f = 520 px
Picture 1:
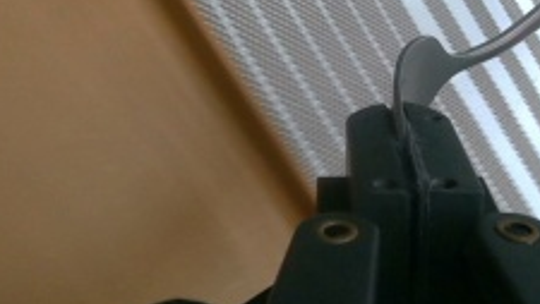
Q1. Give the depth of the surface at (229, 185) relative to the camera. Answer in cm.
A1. The surface at (229, 185) sits about 16.1 centimeters away.

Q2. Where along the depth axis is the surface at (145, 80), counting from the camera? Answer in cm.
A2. The depth is 15.8 centimeters.

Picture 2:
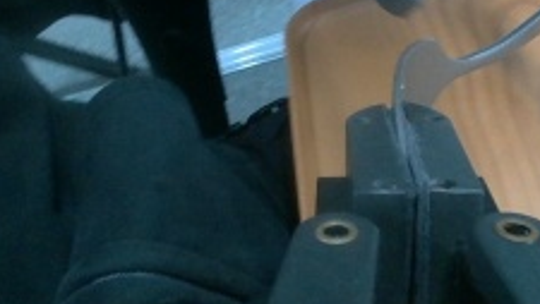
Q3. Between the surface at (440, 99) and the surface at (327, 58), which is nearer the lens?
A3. The closer one is the surface at (440, 99).

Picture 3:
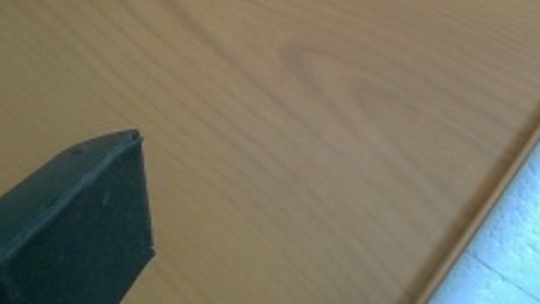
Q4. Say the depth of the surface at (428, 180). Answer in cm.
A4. 18.8 centimeters, roughly.

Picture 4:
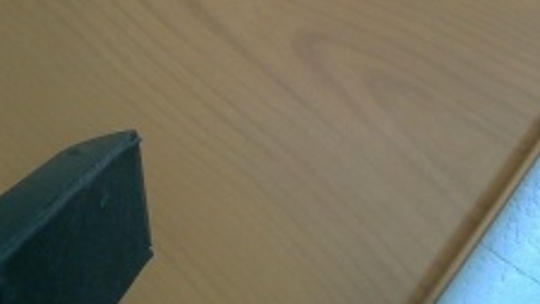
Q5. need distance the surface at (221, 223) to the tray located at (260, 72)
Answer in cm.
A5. Straight line: 6.7 centimeters.

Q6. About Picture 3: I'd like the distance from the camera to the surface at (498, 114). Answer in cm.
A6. 19.4 centimeters, roughly.

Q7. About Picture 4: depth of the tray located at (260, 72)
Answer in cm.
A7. 22.5 centimeters or so.

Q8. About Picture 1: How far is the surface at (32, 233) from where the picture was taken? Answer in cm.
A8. I'd estimate 14.0 centimeters.

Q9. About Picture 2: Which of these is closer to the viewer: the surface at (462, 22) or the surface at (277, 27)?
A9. The surface at (462, 22) is closest.

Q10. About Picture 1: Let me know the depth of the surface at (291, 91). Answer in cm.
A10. Roughly 17.9 centimeters from the viewpoint.

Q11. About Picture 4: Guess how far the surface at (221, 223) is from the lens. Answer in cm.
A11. Roughly 19.9 centimeters from the viewpoint.

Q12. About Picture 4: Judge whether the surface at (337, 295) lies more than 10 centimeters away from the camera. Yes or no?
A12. Yes.

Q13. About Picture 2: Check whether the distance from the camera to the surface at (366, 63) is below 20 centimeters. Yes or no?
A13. No.

